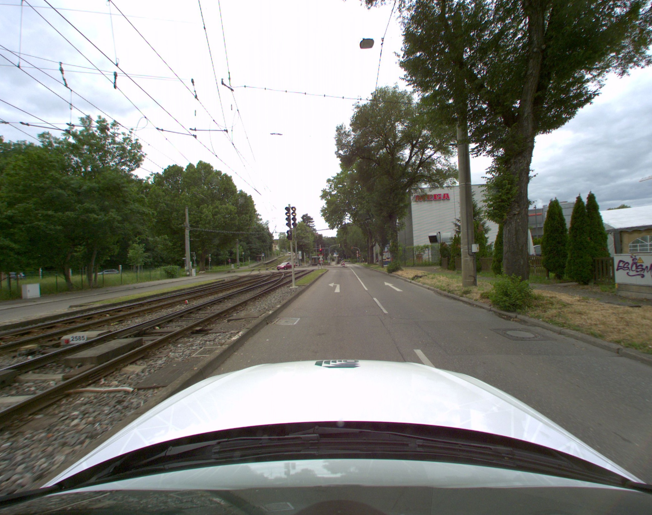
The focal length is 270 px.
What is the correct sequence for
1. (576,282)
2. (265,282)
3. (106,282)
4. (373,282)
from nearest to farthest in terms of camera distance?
1. (576,282)
2. (373,282)
3. (265,282)
4. (106,282)

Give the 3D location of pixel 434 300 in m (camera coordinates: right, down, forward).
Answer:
(3.86, 1.52, 9.44)

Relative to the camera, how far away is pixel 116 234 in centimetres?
2161

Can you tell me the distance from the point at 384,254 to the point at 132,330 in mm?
30320

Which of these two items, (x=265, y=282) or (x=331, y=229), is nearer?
(x=265, y=282)

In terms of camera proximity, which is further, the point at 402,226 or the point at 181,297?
the point at 402,226

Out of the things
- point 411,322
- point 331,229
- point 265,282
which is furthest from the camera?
point 331,229

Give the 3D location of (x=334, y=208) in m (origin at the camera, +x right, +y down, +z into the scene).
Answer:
(1.33, -7.98, 44.04)

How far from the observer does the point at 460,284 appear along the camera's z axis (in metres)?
11.2

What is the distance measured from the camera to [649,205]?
11464mm

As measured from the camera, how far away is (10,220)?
17.7m

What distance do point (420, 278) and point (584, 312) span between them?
1041 cm

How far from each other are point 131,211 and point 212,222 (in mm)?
27246

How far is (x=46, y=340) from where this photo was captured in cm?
616

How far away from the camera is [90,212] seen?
20520 mm

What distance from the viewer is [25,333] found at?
7.16 metres

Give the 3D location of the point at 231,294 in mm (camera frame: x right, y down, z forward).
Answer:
(-4450, 1741, 12748)

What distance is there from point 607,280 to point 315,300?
9986mm

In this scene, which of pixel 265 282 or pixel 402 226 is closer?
pixel 265 282

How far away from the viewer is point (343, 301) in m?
9.73

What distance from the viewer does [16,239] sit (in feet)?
61.1

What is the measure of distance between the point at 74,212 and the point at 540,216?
305ft

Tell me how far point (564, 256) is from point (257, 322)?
12.6 metres
